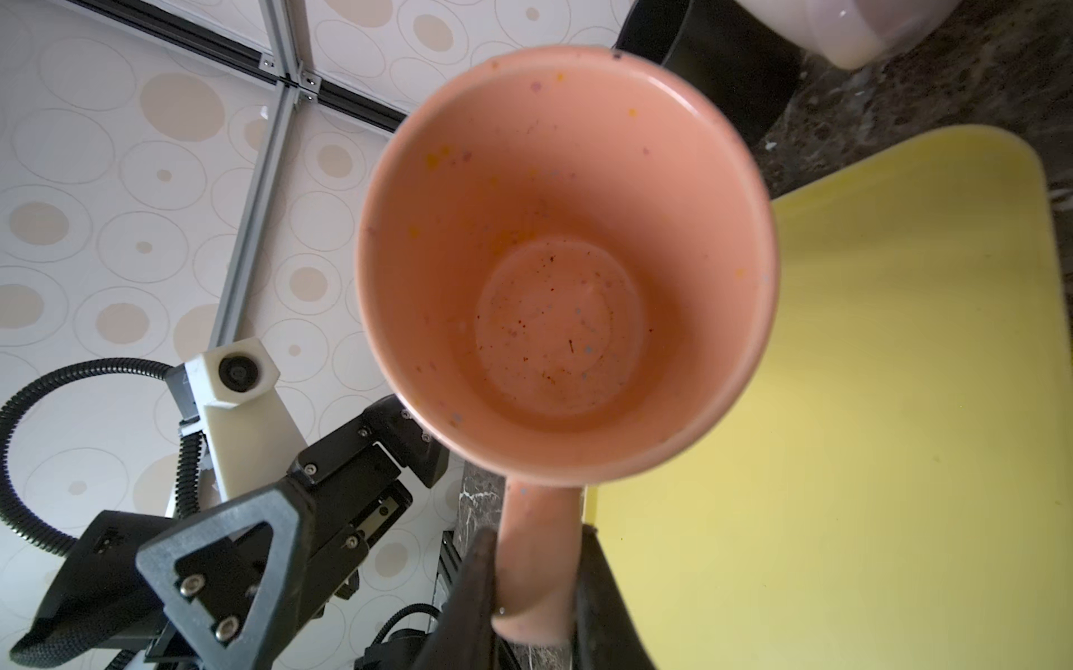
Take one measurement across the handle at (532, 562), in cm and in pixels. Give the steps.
True span ≈ 1.7 cm
Opposite edges: (496, 559), (577, 566)
Apparent span = √((577 − 496)² + (566 − 559)²) = 81 px
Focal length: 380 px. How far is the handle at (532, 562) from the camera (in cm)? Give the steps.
Distance = focal length × true span ÷ apparent span = 380 × 1.7 ÷ 81 = 8.0 cm
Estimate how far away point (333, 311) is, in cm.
69.1
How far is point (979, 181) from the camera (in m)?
0.157
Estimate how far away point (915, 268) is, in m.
0.171
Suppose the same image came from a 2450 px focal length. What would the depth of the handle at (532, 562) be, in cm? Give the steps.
Distance = focal length × true span ÷ apparent span = 2450 × 1.7 ÷ 81 = 51.4 cm
